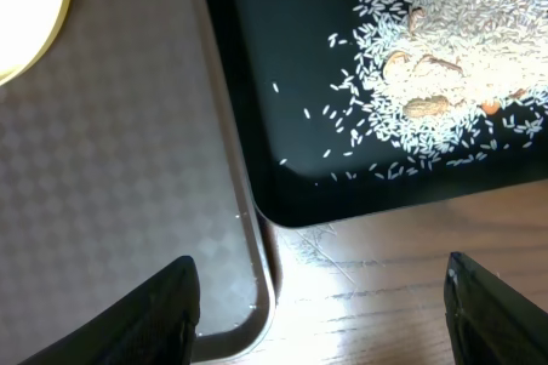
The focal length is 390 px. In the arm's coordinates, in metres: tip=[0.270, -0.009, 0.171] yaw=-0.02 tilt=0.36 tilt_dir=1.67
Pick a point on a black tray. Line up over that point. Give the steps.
Black tray: pixel (247, 176)
Spot straight below the gripper: (326, 175)
Error right in the image ~ -0.049 m
Error up in the image ~ 0.003 m
Image right, in the arm's axes = (cos(yaw), sin(yaw)) = (cos(-0.02), sin(-0.02)) = (1.000, -0.020)
Image up, in the arm's axes = (-sin(yaw), cos(yaw)) = (0.020, 1.000)
Move = error right * image right + error up * image up = -0.049 * (1.000, -0.020) + 0.003 * (0.020, 1.000) = (-0.049, 0.004) m
Goal = tip + move = (0.270, -0.009) + (-0.049, 0.004) = (0.221, -0.005) m
Distance to move = sqrt((-0.049)**2 + 0.004**2) = 0.049 m
Lined up before the move (within 0.02 m)? 0.049 >= 0.02, so no
